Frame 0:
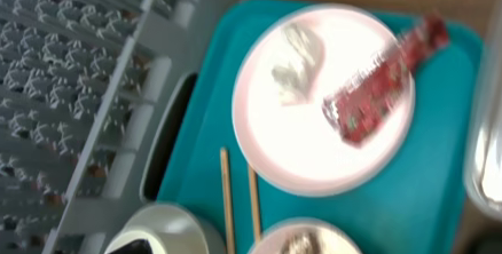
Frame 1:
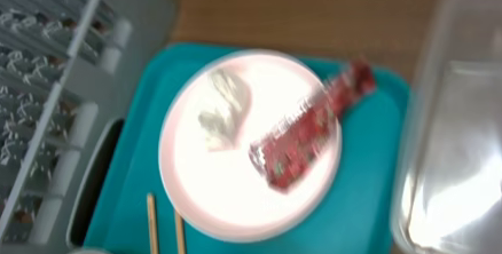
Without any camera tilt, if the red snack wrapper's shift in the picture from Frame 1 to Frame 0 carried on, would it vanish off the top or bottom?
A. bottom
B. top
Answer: B
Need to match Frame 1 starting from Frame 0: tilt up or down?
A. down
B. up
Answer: B
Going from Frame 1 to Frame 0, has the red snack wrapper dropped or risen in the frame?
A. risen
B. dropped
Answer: A
